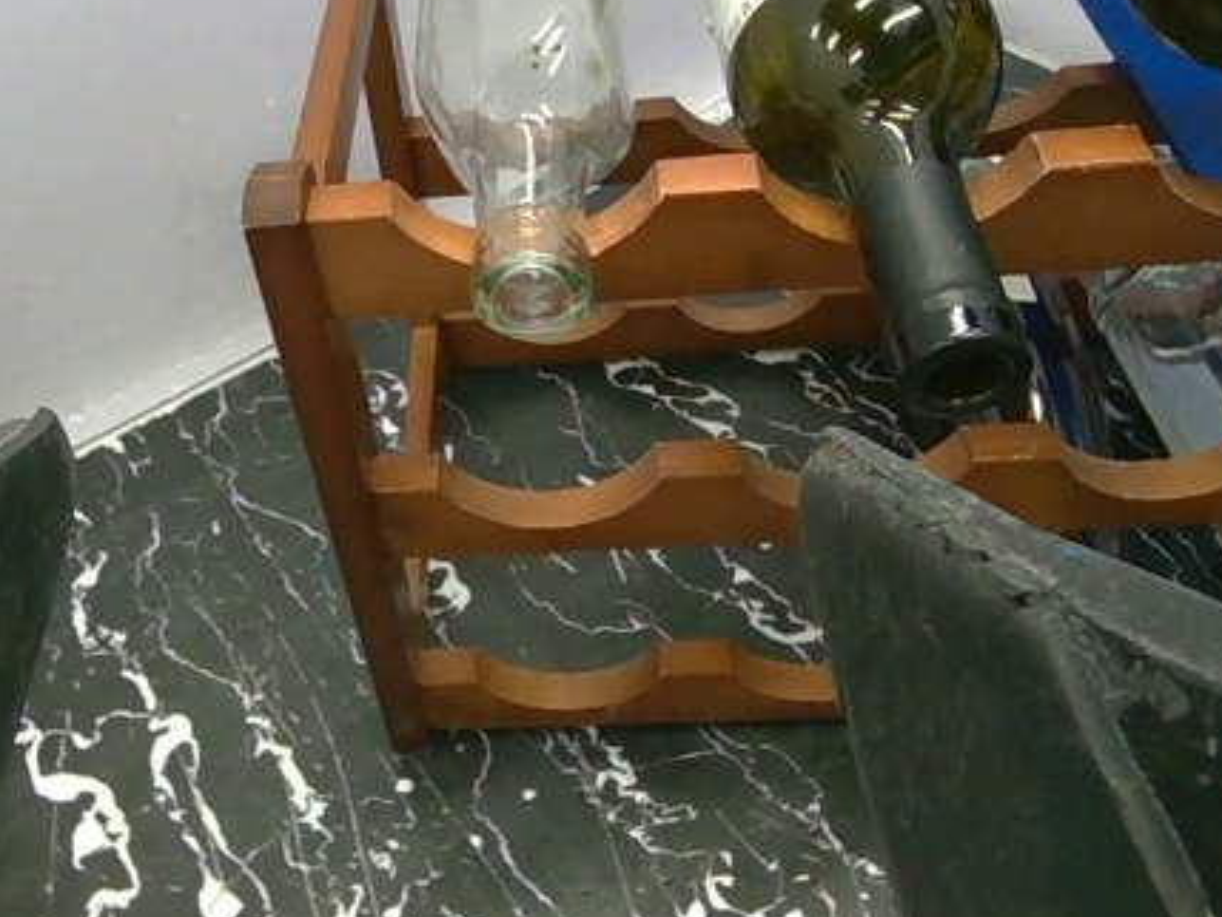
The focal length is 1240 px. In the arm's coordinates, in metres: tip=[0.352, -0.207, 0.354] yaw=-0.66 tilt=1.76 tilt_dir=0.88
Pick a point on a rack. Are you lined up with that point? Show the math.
Rack: pixel (1083, 203)
Spot straight below the gripper: below the image
Offset right in the image ≈ 0.156 m
Offset up in the image ≈ 0.150 m
Image right, in the arm's axes = (cos(yaw), sin(yaw)) = (cos(-0.66), sin(-0.66)) = (0.790, -0.613)
Image up, in the arm's axes = (-sin(yaw), cos(yaw)) = (0.613, 0.790)
Move = offset right × image right + offset up × image up = 0.156 × (0.790, -0.613) + 0.150 × (0.613, 0.790) = (0.215, 0.023) m
Goal = tip + move = (0.352, -0.207) + (0.215, 0.023) = (0.567, -0.184) m
Distance to move = √(0.215² + 0.023²) = 0.216 m
Lined up (within 0.02 m)? 0.216 ≥ 0.02, so no
